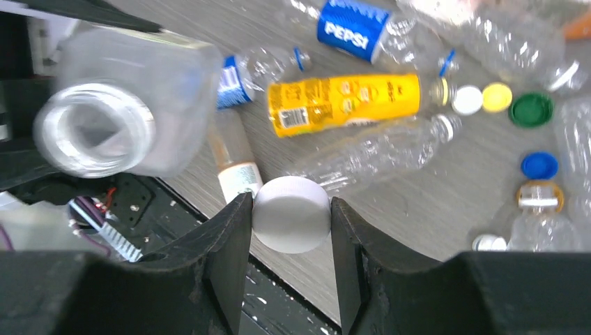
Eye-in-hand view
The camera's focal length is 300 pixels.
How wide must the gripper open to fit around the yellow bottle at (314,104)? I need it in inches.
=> Around 2.2 in across.
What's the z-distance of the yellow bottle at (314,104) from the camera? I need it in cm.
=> I'd estimate 33.6 cm.
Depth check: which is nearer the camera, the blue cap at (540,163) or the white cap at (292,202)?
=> The white cap, it seems.
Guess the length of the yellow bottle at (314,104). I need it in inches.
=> That's around 8.5 in.
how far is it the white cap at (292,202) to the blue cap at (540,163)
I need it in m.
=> About 0.326 m apart.
